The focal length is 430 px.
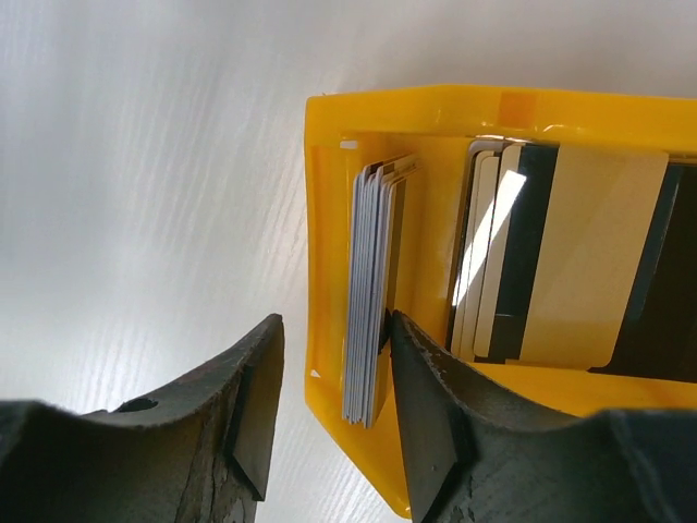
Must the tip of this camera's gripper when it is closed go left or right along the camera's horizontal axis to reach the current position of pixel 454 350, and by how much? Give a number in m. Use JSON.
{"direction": "right", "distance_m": 0.048}

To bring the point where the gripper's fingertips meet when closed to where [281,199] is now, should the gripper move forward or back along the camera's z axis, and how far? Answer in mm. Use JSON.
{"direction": "forward", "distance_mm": 32}

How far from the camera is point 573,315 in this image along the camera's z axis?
16.6 centimetres

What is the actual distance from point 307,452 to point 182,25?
0.673 ft

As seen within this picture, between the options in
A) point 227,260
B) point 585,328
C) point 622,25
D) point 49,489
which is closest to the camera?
point 49,489

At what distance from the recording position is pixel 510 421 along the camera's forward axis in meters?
0.064

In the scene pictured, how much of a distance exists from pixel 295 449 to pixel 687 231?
19.9cm

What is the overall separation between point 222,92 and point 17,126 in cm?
9.6

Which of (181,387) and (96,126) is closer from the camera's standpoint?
(181,387)

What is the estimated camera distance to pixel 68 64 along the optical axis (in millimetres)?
173

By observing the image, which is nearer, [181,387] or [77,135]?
[181,387]

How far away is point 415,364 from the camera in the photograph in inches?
4.16

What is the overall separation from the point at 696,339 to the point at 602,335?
0.034m

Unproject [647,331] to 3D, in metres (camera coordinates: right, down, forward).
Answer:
(0.116, 0.026, 0.163)

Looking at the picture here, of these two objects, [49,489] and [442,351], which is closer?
[49,489]

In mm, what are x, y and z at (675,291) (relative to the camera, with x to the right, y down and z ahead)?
(122, 10, 158)

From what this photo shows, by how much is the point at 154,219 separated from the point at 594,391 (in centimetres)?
19.8

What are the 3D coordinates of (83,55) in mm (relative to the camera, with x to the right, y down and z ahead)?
(-108, -85, 171)

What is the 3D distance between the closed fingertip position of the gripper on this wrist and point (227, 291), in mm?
73

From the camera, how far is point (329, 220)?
0.138m

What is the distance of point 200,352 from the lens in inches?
8.33

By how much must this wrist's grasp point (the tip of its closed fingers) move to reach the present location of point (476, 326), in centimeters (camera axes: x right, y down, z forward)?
(5.6, 0.5, 2.4)

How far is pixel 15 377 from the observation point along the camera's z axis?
234 mm

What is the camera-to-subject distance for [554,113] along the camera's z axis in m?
0.089

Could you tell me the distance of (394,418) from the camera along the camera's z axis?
0.494ft

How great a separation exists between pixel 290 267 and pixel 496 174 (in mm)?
94

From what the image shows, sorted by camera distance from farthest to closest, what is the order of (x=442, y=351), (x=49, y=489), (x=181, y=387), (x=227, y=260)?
1. (x=227, y=260)
2. (x=442, y=351)
3. (x=181, y=387)
4. (x=49, y=489)
